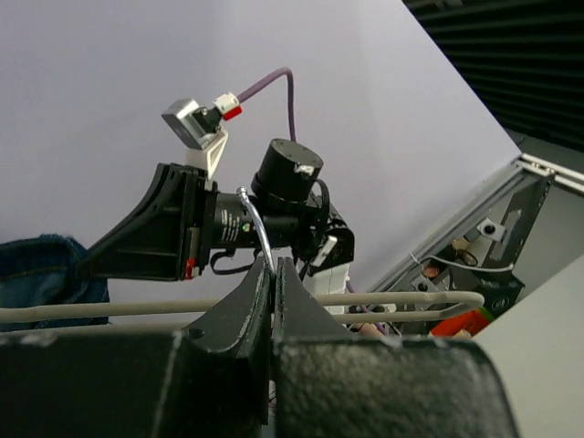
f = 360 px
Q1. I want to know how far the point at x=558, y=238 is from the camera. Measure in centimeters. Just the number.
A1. 243.4

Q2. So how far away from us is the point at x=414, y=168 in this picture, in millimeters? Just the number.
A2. 791

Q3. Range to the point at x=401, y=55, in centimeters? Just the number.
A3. 69.0

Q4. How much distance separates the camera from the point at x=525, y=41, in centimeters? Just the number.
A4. 231.1

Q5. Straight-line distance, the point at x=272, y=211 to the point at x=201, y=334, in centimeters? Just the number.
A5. 29.8

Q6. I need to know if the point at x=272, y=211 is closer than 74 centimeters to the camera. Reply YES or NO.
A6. YES

